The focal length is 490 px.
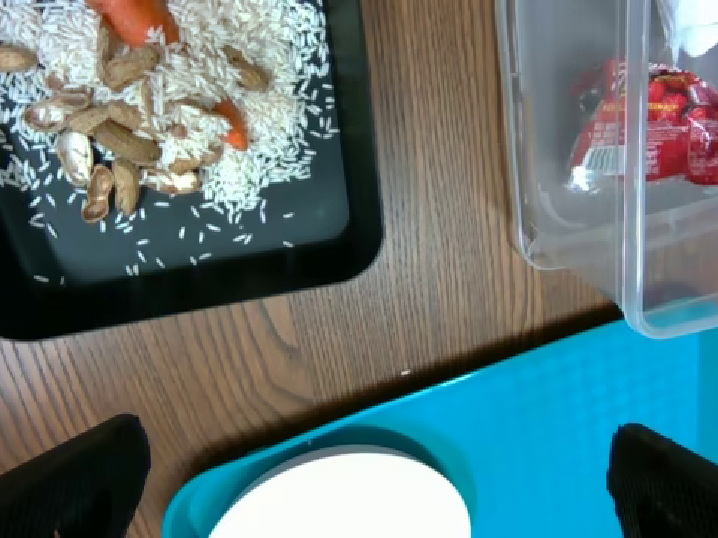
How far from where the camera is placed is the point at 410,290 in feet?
0.965

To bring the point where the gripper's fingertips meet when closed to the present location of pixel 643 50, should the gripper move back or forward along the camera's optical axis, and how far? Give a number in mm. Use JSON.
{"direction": "forward", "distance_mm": 78}

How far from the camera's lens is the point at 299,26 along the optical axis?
0.751 ft

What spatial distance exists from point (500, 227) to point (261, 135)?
0.490 feet

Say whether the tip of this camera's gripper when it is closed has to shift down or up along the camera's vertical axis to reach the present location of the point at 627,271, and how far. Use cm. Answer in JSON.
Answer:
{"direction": "up", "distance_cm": 3.3}

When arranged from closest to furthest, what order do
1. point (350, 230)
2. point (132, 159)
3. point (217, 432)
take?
1. point (132, 159)
2. point (350, 230)
3. point (217, 432)

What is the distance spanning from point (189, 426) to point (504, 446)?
8.54 inches

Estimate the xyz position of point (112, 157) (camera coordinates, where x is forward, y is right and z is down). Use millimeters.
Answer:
(231, -115, -52)

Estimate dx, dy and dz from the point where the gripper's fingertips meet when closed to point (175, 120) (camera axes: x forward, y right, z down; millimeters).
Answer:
(126, -85, -101)

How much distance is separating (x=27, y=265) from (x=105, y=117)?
0.089 m

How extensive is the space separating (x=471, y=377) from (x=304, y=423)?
0.112m

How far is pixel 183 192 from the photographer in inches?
9.50

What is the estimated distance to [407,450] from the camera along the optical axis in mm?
330

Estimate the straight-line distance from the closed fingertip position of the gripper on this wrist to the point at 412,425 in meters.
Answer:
0.242

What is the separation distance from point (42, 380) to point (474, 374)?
25.0 centimetres

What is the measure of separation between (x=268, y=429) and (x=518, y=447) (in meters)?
0.182

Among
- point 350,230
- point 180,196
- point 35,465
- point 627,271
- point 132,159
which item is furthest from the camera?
point 350,230

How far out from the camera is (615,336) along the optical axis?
337 millimetres

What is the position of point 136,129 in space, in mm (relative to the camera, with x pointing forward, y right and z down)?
(223, -100, -63)

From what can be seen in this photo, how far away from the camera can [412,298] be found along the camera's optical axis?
0.296m

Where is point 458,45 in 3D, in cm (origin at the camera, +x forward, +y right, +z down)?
(25.3, 5.3, -11.8)

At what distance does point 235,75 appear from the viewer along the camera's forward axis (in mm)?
221

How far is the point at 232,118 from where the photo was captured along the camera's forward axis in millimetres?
227

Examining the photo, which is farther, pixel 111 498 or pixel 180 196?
pixel 180 196

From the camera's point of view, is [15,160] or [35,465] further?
[15,160]

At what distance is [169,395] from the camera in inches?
11.22
